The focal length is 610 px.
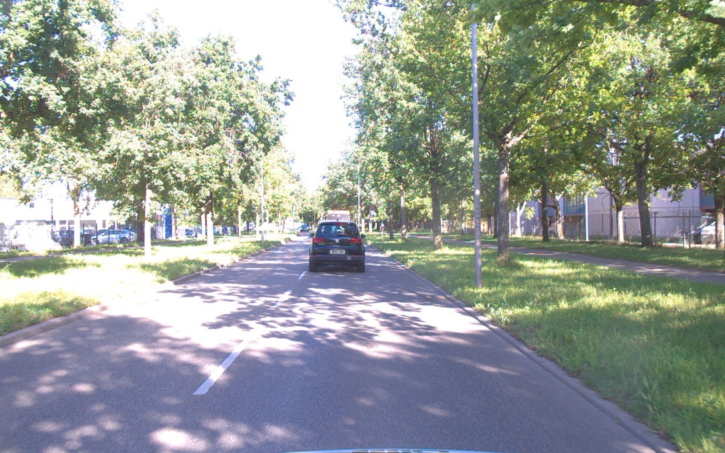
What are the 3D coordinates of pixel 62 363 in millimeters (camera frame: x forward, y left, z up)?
(7246, 3635, -1596)

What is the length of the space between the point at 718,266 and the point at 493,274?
659 cm

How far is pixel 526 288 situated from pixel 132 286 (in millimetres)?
9289

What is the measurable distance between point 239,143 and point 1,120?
24049 millimetres

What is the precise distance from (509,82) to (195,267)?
12292mm

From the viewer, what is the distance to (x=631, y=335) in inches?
296

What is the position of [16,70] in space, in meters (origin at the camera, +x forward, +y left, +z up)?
(11.80, 6.81, 2.82)

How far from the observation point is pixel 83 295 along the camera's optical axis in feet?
41.9

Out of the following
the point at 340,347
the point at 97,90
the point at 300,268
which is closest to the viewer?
the point at 340,347

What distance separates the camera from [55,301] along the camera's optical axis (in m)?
12.0

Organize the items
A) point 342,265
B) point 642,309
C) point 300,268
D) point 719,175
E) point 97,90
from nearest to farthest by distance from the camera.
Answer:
1. point 642,309
2. point 97,90
3. point 342,265
4. point 300,268
5. point 719,175

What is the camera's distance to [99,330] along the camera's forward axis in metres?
9.61

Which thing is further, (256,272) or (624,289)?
(256,272)

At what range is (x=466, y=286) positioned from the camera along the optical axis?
44.5 feet

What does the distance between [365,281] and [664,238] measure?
1879 centimetres

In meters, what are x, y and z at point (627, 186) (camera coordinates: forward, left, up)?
(37.02, -15.71, 2.12)

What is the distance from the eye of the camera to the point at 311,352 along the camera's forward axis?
24.3ft

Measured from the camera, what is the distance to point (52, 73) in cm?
1318

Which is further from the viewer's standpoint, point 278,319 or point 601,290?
point 601,290

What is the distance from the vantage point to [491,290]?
1260 centimetres

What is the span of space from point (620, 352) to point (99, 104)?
12.3 m

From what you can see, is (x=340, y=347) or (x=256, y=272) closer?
(x=340, y=347)

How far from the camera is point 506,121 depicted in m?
17.9
